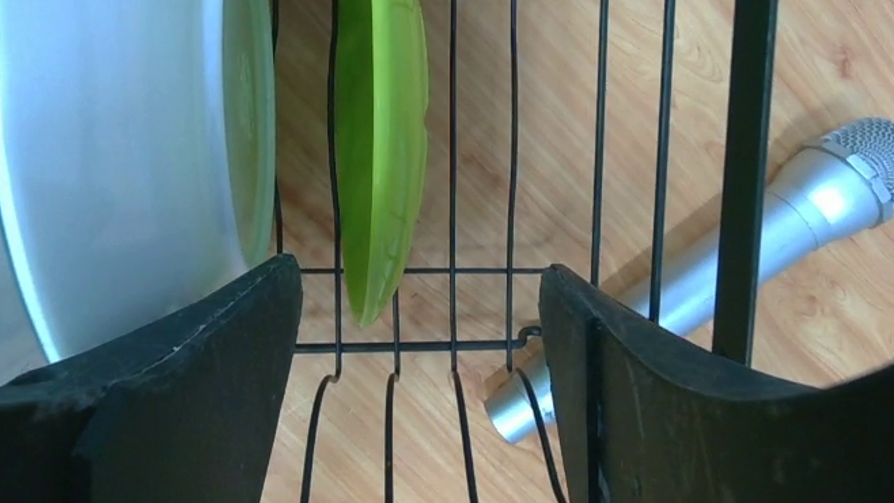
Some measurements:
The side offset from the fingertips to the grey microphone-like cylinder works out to 18.9 centimeters right.
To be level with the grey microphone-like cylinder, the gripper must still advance 9.3 centimeters.
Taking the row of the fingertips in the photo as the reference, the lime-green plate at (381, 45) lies above it.
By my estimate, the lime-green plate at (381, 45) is 13.8 centimeters from the camera.
